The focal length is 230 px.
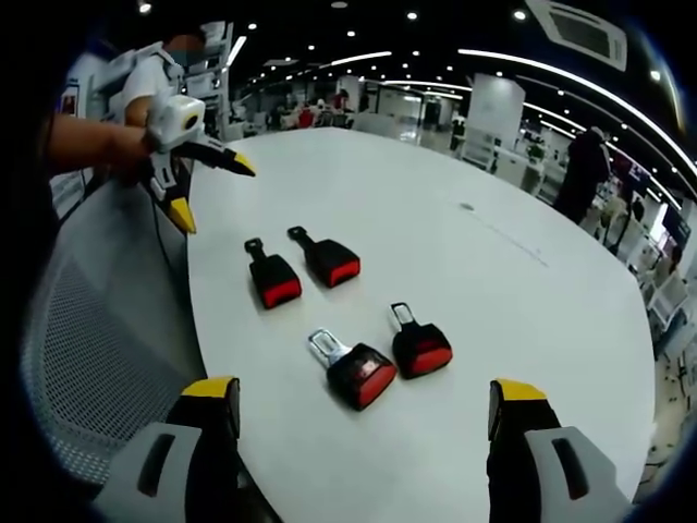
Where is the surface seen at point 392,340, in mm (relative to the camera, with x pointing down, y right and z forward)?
(76, 40, 243)

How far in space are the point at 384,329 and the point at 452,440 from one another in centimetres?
14.4

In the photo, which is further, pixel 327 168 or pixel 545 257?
pixel 327 168

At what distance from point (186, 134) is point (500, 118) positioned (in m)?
4.890

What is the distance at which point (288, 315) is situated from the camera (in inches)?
10.19

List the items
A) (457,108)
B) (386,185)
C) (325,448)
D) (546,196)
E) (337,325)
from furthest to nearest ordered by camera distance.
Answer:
(457,108) > (546,196) > (386,185) > (337,325) > (325,448)

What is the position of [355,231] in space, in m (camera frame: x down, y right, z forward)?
(-0.070, 0.000, 0.402)

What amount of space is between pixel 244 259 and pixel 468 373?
340mm

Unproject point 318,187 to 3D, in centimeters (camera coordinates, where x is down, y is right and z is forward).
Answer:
(-21.2, -9.5, 55.7)

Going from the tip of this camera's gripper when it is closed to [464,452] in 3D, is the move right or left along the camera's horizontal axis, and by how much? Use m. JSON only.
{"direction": "right", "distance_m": 0.096}

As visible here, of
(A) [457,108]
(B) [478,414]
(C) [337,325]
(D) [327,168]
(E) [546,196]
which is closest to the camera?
(B) [478,414]

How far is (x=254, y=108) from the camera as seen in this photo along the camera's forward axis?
13.179 ft

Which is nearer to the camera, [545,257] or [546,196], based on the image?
[545,257]

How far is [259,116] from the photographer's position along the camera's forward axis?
4.048 metres

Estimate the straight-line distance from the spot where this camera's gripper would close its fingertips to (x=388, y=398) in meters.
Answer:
0.093

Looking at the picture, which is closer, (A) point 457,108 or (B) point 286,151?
(B) point 286,151

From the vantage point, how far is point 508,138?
10.070ft

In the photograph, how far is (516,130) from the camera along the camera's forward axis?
288.6cm

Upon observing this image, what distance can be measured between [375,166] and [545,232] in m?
0.603

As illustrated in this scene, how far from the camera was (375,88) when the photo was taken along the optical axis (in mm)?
4457

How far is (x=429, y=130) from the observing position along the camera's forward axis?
14.380 ft

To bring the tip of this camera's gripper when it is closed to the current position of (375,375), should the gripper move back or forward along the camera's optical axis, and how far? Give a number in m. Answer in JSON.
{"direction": "forward", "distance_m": 0.061}

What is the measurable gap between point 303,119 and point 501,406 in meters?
4.965

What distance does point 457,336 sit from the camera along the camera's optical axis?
25.0 centimetres

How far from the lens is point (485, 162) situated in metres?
2.662

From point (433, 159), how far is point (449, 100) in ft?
16.165

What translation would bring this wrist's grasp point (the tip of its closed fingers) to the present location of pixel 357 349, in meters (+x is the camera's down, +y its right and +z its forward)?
(0.010, -0.002, 0.081)
